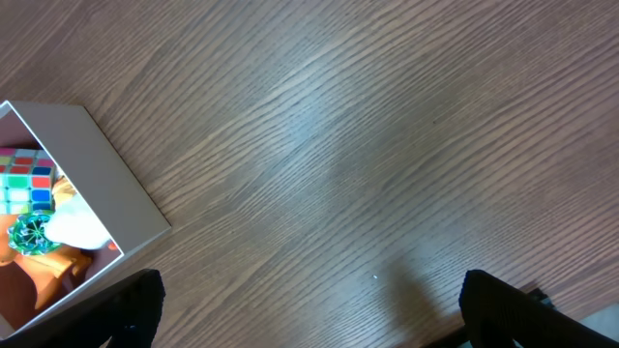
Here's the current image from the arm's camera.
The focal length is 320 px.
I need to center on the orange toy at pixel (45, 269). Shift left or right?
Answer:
left
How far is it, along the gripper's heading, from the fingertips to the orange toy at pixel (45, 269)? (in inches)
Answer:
Roughly 8.4 inches.
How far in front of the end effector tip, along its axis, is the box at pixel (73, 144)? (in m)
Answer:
Close to 0.251 meters.
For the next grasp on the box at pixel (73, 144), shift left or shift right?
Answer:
Left for the box at pixel (73, 144).
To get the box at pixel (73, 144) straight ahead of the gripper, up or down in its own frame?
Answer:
Move the gripper down.
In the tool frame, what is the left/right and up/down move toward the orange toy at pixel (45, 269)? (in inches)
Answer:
You'd move 12.2 inches left and 7.3 inches down.
